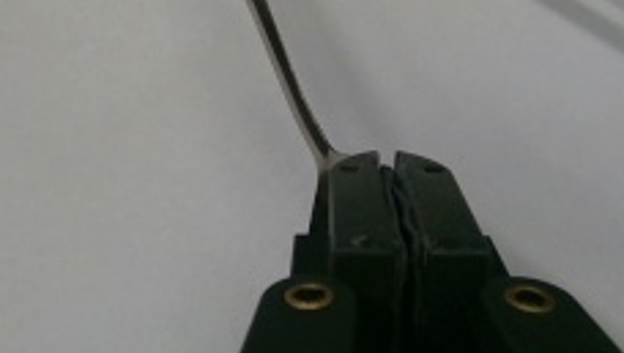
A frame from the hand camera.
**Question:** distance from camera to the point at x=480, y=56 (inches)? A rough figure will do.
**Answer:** 7

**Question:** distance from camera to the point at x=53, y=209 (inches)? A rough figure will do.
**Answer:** 7

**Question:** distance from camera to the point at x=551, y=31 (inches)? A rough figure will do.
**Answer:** 7

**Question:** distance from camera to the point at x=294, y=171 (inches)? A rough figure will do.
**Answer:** 7

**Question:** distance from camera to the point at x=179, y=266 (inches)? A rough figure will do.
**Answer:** 6

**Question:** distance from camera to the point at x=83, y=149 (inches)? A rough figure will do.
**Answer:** 7

